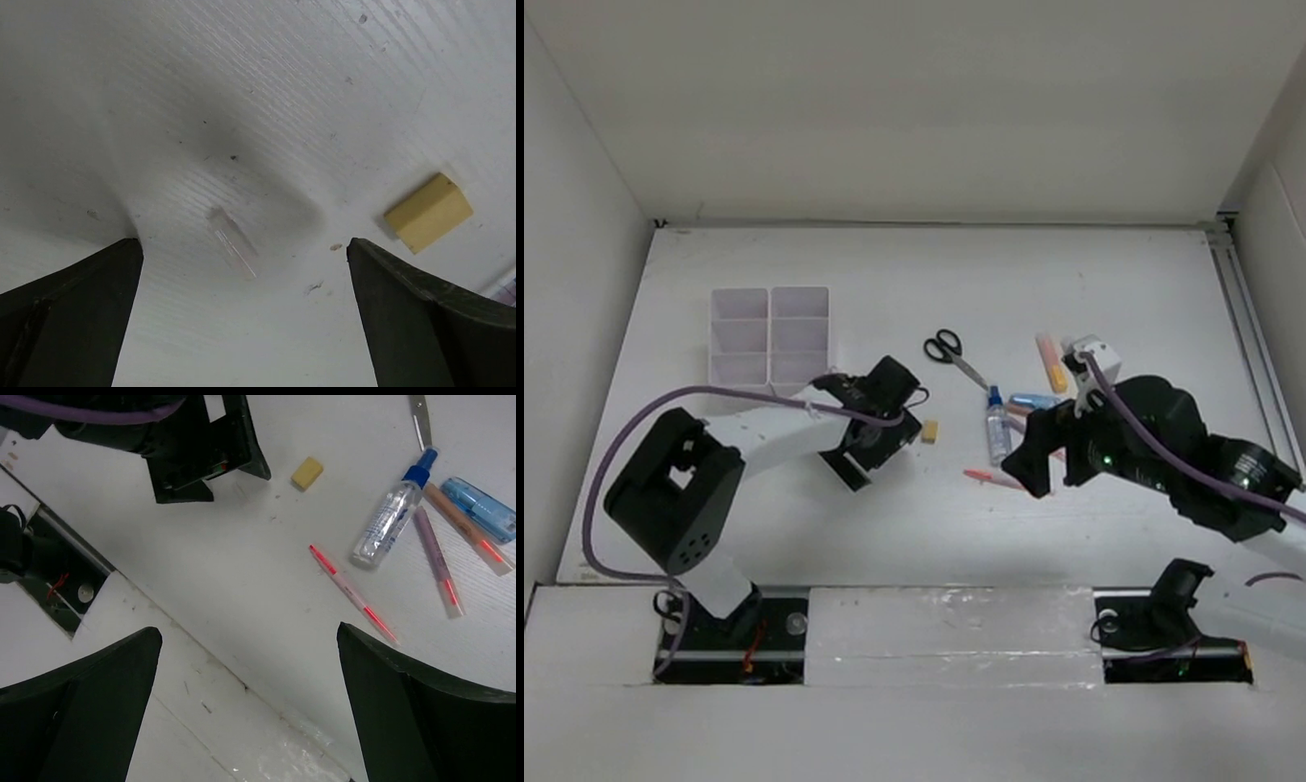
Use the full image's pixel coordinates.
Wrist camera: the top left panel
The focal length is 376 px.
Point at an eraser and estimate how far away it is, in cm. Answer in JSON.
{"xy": [428, 211], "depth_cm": 16.0}
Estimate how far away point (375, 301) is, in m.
0.116
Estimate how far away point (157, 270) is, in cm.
16.1
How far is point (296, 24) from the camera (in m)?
0.115
